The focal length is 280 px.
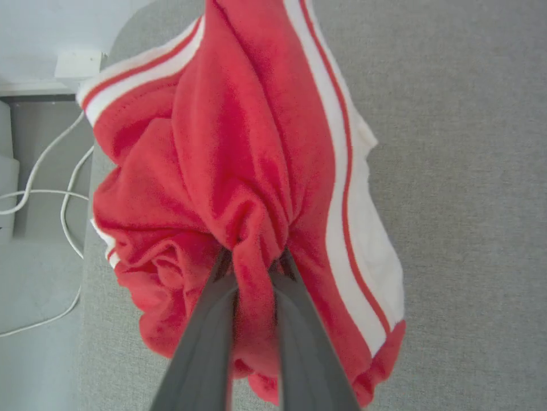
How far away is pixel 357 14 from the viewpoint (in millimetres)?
251

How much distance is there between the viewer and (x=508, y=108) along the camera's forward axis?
22.1cm

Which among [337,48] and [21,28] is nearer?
[337,48]

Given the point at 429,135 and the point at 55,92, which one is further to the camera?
the point at 55,92

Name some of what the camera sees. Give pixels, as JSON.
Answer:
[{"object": "shirt", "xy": [243, 142]}]

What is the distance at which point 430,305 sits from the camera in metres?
0.201

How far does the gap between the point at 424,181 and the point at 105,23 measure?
1.591 ft

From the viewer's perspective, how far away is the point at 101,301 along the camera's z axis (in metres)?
0.238

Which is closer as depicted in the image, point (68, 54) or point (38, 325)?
point (68, 54)

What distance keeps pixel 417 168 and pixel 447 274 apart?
80 millimetres

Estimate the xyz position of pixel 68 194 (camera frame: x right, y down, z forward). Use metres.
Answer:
(-0.465, -0.023, 0.613)

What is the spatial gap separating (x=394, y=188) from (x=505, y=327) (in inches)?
4.80

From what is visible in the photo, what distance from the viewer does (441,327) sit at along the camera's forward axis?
198 millimetres

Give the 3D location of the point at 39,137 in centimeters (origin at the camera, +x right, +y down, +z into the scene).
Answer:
(-57.5, -16.5, 64.9)

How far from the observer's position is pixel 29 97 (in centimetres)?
63.9

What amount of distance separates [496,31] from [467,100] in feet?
0.252

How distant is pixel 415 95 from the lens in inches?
9.06

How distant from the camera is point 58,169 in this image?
62.9 centimetres
